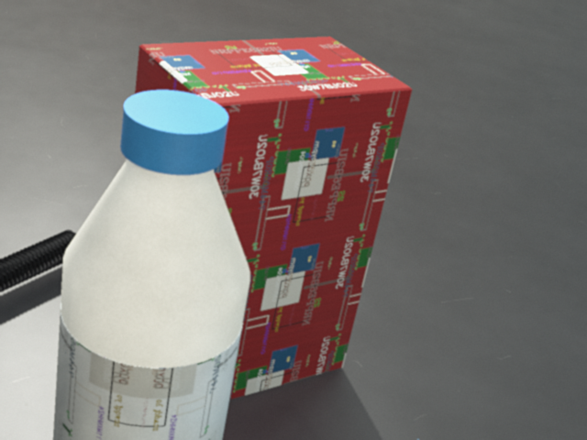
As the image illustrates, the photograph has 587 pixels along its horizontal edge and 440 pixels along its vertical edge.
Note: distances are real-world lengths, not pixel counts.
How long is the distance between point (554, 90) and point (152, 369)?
0.711m

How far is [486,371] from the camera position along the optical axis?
0.477 meters

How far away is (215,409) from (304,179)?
0.116 meters

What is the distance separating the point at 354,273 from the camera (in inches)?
16.78

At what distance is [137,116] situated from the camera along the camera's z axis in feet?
0.840

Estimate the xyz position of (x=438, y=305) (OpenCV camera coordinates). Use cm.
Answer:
(8.3, 4.9, 52.4)

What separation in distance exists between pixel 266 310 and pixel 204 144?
0.161m

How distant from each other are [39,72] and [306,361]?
15.35 inches

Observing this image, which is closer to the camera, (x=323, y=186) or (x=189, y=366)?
(x=189, y=366)

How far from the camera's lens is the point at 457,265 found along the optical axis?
1.862ft

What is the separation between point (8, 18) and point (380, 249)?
0.436 meters

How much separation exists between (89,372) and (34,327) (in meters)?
0.178

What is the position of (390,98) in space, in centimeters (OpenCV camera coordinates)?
(4.0, -5.1, 38.1)

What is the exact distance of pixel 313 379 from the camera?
447 mm

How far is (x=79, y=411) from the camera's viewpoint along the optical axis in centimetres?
28.9

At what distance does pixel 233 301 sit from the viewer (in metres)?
0.278

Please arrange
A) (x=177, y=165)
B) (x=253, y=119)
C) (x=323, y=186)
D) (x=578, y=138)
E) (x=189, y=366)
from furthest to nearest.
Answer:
(x=578, y=138) → (x=323, y=186) → (x=253, y=119) → (x=189, y=366) → (x=177, y=165)

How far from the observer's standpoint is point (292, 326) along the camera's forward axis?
0.421 metres

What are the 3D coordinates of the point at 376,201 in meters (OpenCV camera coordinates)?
(0.037, -0.008, 0.409)

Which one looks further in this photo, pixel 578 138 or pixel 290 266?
pixel 578 138

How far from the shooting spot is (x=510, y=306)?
53.6 centimetres

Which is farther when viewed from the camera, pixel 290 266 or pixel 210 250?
pixel 290 266

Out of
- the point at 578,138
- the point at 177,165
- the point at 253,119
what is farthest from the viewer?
the point at 578,138
